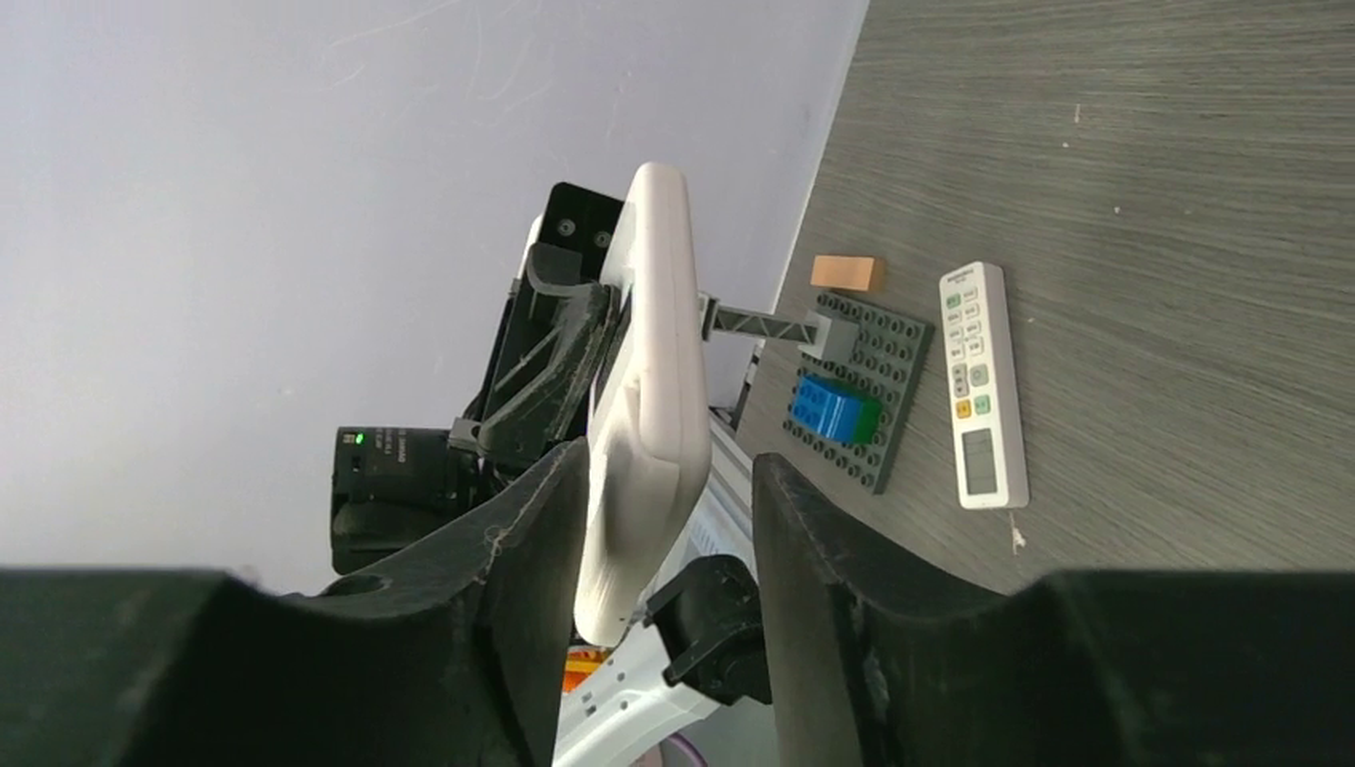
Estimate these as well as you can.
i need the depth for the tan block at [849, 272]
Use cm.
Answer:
roughly 53.9 centimeters
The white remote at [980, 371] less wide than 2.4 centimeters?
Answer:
nope
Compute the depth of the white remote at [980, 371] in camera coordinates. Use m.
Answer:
roughly 0.410 meters
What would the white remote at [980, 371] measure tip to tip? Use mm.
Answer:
roughly 148 millimeters
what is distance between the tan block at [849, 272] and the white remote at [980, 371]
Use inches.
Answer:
roughly 6.3 inches
